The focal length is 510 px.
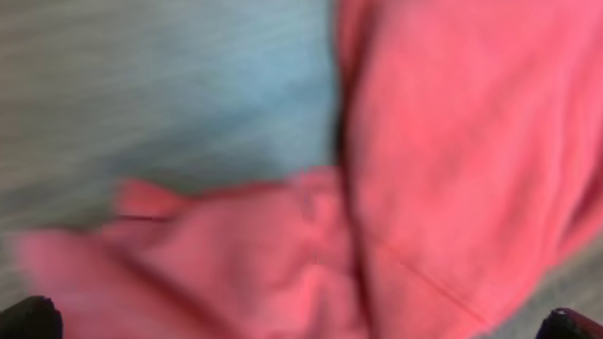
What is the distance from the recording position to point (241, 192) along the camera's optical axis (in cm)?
19.1

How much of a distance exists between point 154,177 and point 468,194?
121 millimetres

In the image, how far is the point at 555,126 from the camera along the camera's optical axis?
0.201 metres

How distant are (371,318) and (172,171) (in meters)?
0.094

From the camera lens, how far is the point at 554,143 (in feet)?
0.655

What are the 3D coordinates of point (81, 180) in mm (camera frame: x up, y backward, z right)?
(-4, -194, -85)

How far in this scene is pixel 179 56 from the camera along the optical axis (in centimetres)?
19.9

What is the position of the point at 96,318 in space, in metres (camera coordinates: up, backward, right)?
(-0.052, -0.178, -0.072)

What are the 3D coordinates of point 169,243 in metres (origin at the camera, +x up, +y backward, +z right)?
(-0.026, -0.180, -0.047)

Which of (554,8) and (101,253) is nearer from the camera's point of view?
(101,253)

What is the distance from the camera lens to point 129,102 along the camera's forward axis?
0.645 feet

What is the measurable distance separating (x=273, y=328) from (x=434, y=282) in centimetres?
6.1

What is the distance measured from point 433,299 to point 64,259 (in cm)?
13.3

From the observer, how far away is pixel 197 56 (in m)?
0.200

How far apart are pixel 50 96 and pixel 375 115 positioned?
125 mm

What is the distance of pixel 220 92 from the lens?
0.662 ft

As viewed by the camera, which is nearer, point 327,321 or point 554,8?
point 327,321

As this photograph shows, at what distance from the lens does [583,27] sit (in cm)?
20.9

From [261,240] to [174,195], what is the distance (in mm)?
37

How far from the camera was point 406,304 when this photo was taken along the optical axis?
0.184m
